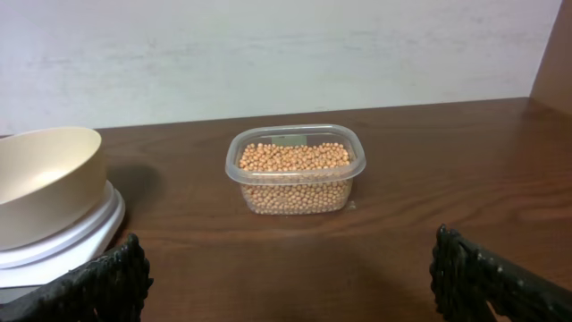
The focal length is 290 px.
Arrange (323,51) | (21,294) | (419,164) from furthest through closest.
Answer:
(323,51) → (419,164) → (21,294)

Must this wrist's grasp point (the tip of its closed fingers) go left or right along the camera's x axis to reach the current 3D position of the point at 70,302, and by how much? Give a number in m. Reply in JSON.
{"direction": "left", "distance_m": 0.048}

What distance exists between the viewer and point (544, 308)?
0.055 m

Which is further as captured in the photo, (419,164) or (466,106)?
(466,106)

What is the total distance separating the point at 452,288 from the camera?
77 mm

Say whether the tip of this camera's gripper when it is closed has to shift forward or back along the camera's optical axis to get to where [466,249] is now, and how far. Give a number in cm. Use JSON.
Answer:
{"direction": "back", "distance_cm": 1.7}

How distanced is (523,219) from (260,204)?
29.9 cm

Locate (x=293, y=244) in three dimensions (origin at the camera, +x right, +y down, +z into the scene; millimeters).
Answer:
(11, 93, 316)

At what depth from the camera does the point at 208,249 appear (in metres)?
0.317

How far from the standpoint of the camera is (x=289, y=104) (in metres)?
0.609

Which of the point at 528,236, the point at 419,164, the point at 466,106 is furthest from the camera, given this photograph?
the point at 466,106

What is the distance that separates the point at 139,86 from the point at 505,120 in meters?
0.708

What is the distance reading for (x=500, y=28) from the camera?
555mm

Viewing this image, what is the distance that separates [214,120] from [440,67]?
18.80 inches

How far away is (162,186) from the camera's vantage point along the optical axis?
1.387ft

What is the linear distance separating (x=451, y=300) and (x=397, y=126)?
505mm

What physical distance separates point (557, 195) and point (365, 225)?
0.815 feet

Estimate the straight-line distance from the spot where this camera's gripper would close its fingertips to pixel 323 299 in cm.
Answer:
19.1

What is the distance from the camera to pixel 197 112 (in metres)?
0.607

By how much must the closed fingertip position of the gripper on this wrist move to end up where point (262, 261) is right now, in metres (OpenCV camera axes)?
(-0.021, 0.071, 0.204)

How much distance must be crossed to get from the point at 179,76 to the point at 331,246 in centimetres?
44.2

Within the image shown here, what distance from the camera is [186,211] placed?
1.222ft

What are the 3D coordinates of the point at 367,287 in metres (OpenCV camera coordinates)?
(0.078, 0.118, 0.267)

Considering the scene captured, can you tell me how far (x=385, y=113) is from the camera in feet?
1.958

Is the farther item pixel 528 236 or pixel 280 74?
pixel 280 74

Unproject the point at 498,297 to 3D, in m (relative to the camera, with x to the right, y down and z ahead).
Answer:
(0.048, 0.031, 0.065)
